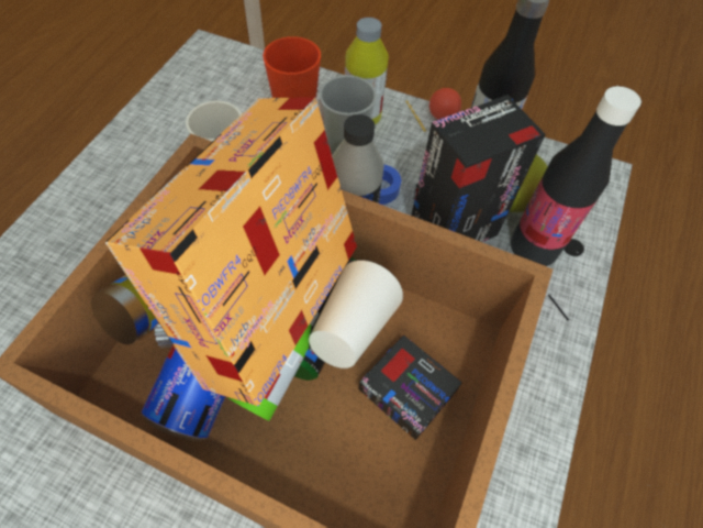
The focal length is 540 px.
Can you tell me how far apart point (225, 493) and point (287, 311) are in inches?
5.65

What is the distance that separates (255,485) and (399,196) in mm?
387

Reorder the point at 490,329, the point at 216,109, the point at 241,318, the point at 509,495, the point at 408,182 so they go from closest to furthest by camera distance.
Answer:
the point at 241,318 < the point at 509,495 < the point at 490,329 < the point at 216,109 < the point at 408,182

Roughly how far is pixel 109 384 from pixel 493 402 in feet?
1.258

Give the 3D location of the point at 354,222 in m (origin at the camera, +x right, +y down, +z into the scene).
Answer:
(0.003, -0.043, 0.559)

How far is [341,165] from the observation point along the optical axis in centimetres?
54.0

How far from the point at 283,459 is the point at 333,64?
5.558 ft

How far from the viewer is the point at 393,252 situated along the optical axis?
0.572m

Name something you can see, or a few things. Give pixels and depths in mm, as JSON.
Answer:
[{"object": "box", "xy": [476, 167], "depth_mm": 512}, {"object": "cup", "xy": [292, 61], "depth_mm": 710}, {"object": "ball", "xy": [445, 103], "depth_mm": 739}]

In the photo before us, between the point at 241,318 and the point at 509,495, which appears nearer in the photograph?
the point at 241,318

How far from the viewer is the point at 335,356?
0.489 m

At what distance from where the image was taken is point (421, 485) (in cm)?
51.1

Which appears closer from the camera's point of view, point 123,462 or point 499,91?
point 123,462

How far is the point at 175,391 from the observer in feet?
1.560

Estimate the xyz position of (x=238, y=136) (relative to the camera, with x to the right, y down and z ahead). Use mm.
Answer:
(-88, -99, 414)

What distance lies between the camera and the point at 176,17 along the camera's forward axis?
206.1cm

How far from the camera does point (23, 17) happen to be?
2.029 meters

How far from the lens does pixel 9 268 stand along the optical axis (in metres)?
0.620
